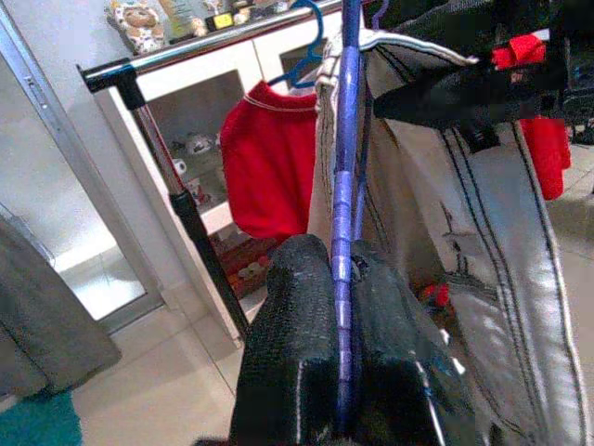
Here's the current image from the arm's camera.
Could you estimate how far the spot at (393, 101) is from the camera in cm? 16.6
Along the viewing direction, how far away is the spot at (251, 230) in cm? 66.2
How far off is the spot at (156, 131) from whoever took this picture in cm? 44.4
